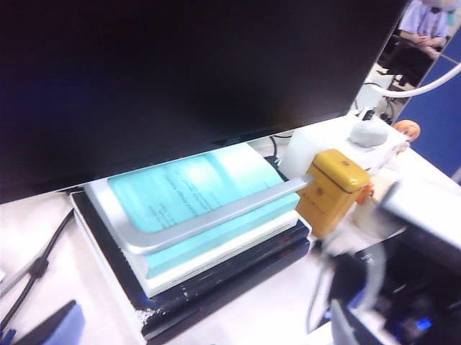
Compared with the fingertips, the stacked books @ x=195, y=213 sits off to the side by 5 centimeters to the left.
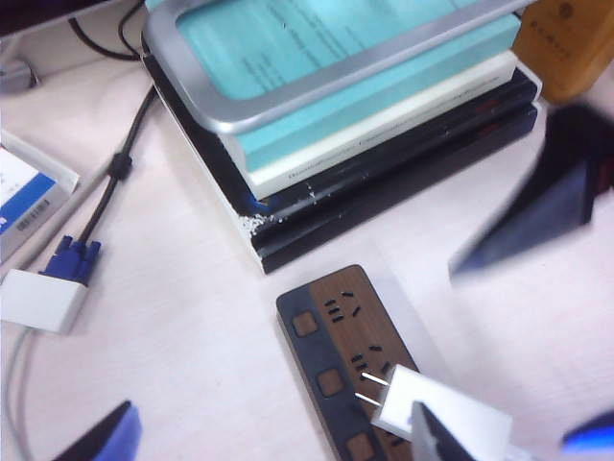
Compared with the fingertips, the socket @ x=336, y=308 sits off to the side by 2 centimeters to the right.
